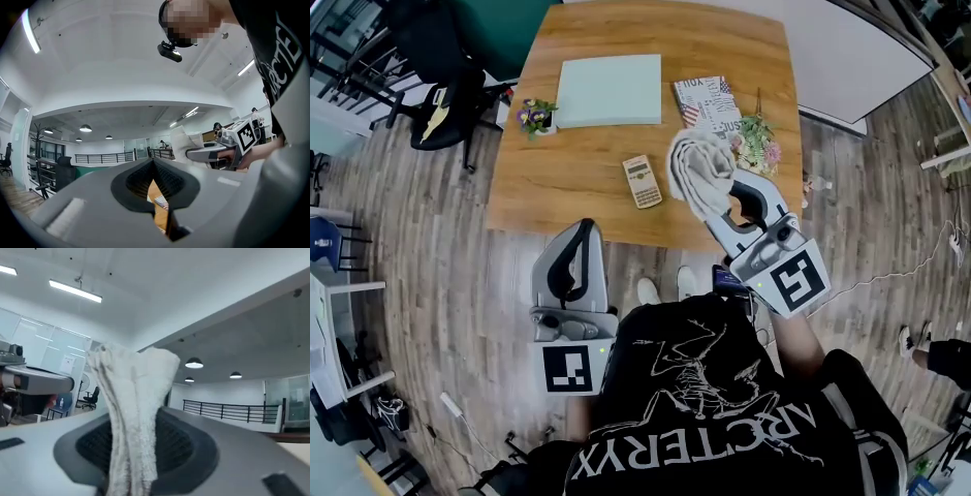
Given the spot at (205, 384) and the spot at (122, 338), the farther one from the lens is the spot at (205, 384).
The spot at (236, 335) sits 384 centimetres from the camera.
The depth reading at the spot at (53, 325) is 229 centimetres.
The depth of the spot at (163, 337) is 201 centimetres.
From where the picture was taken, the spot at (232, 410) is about 624 centimetres away.
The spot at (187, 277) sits 166 centimetres from the camera.
